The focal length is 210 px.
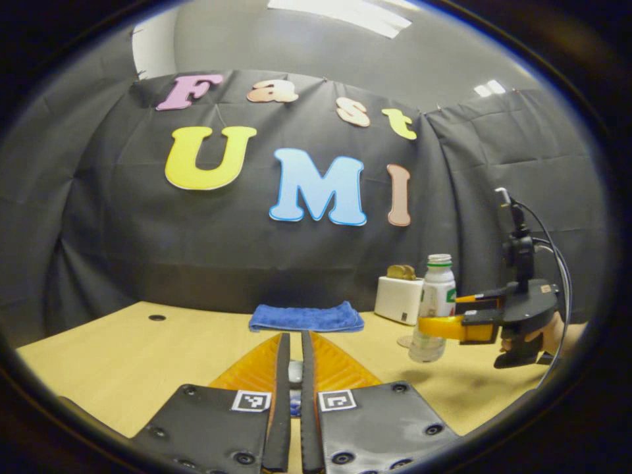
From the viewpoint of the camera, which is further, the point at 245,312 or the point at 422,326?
the point at 245,312

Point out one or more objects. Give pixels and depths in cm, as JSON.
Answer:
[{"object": "folded blue towel", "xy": [306, 316], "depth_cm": 65.3}]

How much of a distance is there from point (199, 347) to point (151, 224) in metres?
0.529

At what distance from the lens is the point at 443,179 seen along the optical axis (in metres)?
0.955

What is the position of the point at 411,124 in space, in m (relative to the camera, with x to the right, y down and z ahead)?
(0.625, -0.794, 1.046)

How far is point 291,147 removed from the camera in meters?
0.789

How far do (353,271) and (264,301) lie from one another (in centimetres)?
36.3

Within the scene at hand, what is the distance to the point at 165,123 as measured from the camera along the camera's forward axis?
62.9 centimetres

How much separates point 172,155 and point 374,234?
0.903 metres

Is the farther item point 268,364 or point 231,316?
point 231,316

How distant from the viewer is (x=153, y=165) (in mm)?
603

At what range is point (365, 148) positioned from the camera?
900mm

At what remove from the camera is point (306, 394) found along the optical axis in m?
0.068

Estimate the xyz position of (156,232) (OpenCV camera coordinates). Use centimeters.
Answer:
(-56.5, -2.2, 59.3)

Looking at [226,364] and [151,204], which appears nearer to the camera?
[226,364]

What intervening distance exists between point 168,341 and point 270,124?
963 mm

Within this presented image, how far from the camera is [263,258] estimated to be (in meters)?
0.708

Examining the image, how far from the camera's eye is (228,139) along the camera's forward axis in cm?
71.2
